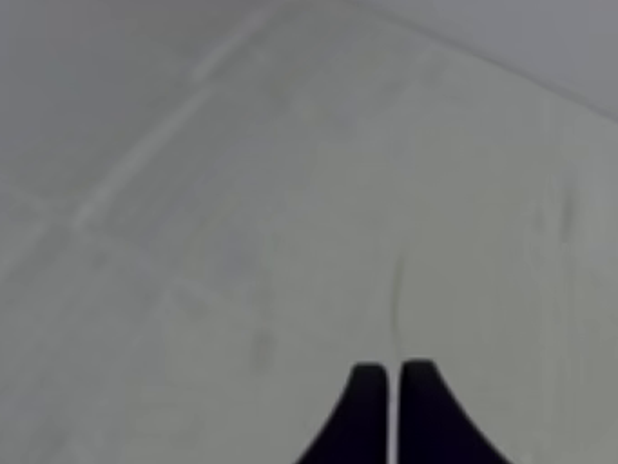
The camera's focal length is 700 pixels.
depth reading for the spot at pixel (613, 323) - 0.417 meters.
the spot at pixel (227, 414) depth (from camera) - 0.322 meters.
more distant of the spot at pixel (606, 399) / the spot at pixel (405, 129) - The spot at pixel (405, 129).
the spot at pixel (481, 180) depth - 0.504 meters.
